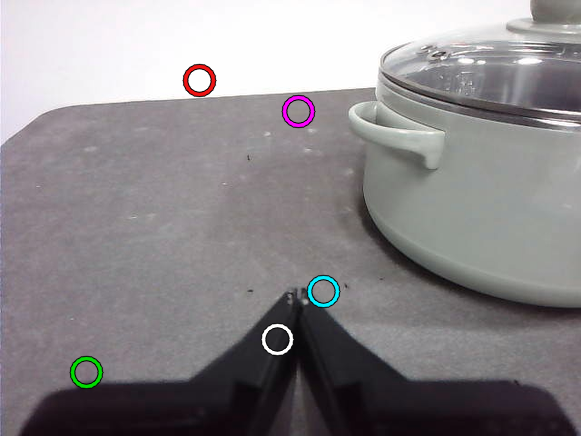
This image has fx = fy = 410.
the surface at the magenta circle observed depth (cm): 66.6
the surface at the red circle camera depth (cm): 73.6
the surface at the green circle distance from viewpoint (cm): 24.8
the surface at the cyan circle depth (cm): 30.3
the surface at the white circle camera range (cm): 9.5
